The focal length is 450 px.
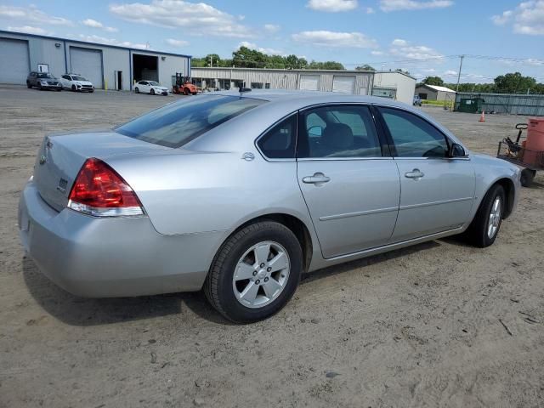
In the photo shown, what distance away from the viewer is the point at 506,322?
11.0 ft

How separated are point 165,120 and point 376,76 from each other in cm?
6696

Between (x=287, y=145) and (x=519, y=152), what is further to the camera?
(x=519, y=152)

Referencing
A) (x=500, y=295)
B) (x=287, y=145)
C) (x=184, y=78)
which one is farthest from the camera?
(x=184, y=78)

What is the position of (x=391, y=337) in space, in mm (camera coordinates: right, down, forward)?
(813, 906, 3068)

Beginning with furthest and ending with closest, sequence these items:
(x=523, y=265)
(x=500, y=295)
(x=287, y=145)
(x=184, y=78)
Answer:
(x=184, y=78), (x=523, y=265), (x=500, y=295), (x=287, y=145)

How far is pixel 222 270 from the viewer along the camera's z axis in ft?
9.37

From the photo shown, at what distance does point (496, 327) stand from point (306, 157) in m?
1.84

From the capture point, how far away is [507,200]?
518 cm

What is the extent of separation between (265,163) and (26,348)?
1.85 metres

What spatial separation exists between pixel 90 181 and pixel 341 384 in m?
1.83

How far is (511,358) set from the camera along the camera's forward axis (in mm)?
2893

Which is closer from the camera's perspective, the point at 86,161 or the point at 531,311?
the point at 86,161

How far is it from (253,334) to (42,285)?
1729 millimetres

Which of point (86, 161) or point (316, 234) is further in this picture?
point (316, 234)

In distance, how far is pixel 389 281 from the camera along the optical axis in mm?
3955

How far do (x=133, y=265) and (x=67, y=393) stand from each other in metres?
0.73

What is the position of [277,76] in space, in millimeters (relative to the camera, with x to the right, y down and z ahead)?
(771, -17848, 62875)

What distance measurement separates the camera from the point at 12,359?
2.60m

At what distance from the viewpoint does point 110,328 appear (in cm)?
298

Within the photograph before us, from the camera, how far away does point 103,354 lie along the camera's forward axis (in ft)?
8.85

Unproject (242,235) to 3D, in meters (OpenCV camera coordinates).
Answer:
(-0.19, 0.20, 2.88)

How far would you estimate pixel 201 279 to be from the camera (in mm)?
2844
